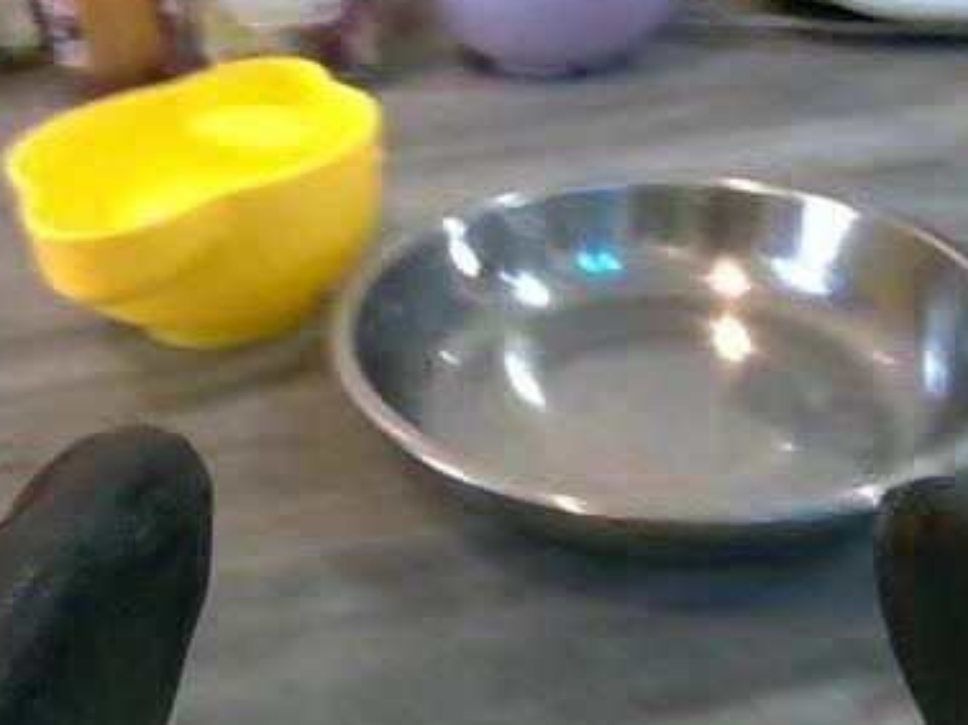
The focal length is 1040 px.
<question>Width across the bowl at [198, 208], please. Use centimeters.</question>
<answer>9.5 cm</answer>
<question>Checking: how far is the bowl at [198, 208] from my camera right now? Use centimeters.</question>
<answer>25.5 cm</answer>
